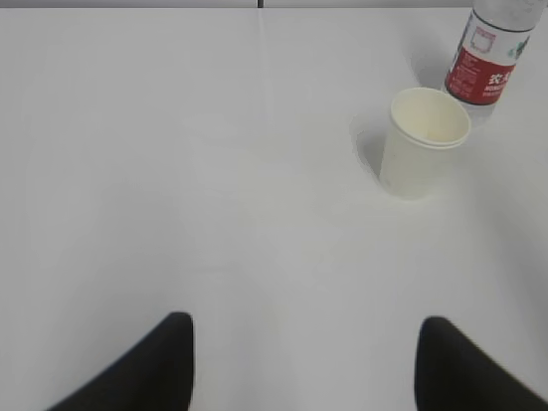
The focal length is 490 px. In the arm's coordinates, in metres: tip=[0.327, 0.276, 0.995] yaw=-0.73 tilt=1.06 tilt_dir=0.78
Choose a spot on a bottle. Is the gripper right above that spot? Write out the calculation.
Bottle: pixel (490, 46)
Where the gripper would land: below the picture
Gap right in the picture ≈ 0.192 m
Gap up in the picture ≈ 0.372 m
Picture right, in the arm's axes = (cos(yaw), sin(yaw)) = (cos(-0.73), sin(-0.73)) = (0.745, -0.667)
Picture up, in the arm's axes = (-sin(yaw), cos(yaw)) = (0.667, 0.745)
Move = gap right × picture right + gap up × picture up = 0.192 × (0.745, -0.667) + 0.372 × (0.667, 0.745) = (0.391, 0.149) m
New position = tip + move = (0.327, 0.276) + (0.391, 0.149) = (0.718, 0.425) m
Length of the move = √(0.391² + 0.149²) = 0.418 m
Lined up (within 0.02 m)? 0.418 ≥ 0.02, so no
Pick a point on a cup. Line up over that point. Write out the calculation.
Cup: pixel (424, 141)
Where the gripper would land: below the picture
Gap right in the picture ≈ 0.112 m
Gap up in the picture ≈ 0.247 m
Picture right, in the arm's axes = (cos(yaw), sin(yaw)) = (cos(-0.73), sin(-0.73)) = (0.745, -0.667)
Picture up, in the arm's axes = (-sin(yaw), cos(yaw)) = (0.667, 0.745)
Move = gap right × picture right + gap up × picture up = 0.112 × (0.745, -0.667) + 0.247 × (0.667, 0.745) = (0.248, 0.109) m
New position = tip + move = (0.327, 0.276) + (0.248, 0.109) = (0.575, 0.385) m
Length of the move = √(0.248² + 0.109²) = 0.271 m
Lined up already (within 0.02 m)? 0.271 ≥ 0.02, so no
